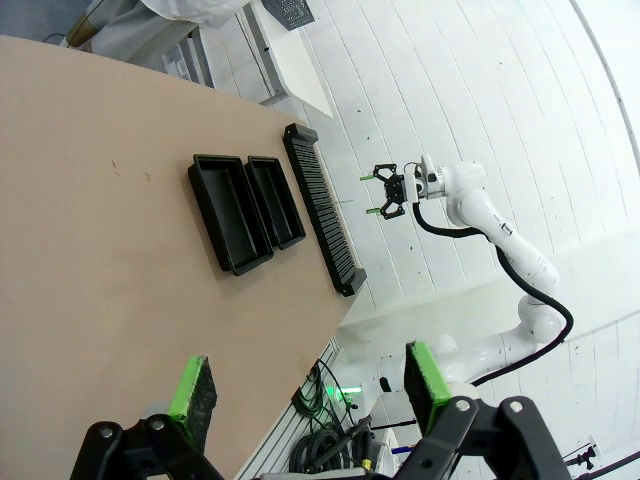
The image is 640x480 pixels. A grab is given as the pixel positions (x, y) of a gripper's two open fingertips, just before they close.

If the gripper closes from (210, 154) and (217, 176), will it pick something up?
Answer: Yes

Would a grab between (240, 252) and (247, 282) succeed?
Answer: Yes

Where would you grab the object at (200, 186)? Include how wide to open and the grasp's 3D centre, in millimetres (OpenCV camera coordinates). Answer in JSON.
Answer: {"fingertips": [[238, 250], [252, 282]], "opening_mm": 57, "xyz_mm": [-118, 35, 574]}

